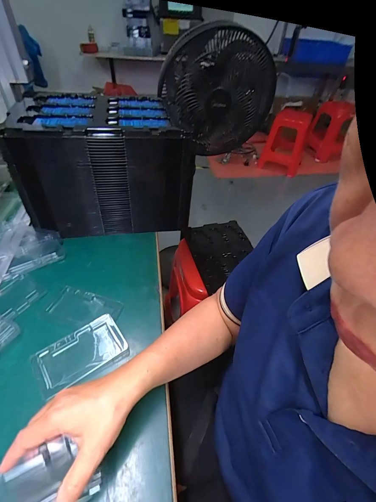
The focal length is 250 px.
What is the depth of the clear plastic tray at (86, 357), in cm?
38.9
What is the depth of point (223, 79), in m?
0.679
